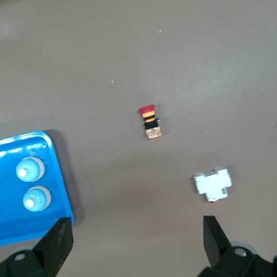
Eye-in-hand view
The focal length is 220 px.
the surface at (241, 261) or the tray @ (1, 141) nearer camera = surface at (241, 261)
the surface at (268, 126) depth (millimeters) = 521
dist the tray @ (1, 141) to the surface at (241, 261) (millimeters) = 607
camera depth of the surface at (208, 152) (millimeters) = 544
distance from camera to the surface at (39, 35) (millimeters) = 568
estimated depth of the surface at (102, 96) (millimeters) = 563
